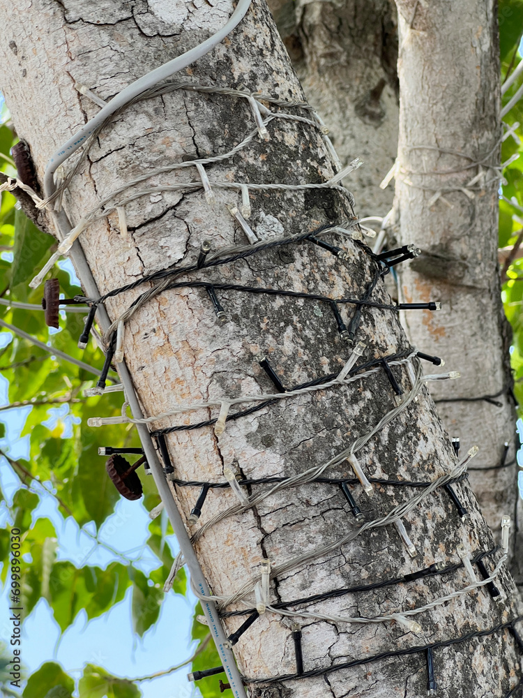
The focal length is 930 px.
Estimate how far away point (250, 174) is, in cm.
78.8
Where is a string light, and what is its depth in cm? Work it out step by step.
Position in the image: (263, 587)
Endpoints: (260, 613), (266, 559)
Span in pixels = √((266 − 260)² + (613 − 559)²) = 54 px
Physical span ≈ 4.4 cm
Depth = focal length × physical span / span in pixels = 930 × 4.4 / 54 = 75.8 cm
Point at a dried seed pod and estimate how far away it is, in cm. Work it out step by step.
Position in the image: (25, 165)
Endpoints: (17, 143), (37, 192)
Span in pixels = √((37 − 17)² + (192 − 143)²) = 53 px
Physical span ≈ 4.8 cm
Depth = focal length × physical span / span in pixels = 930 × 4.8 / 53 = 84.2 cm
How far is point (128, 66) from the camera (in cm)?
78.0
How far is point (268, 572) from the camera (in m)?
0.75
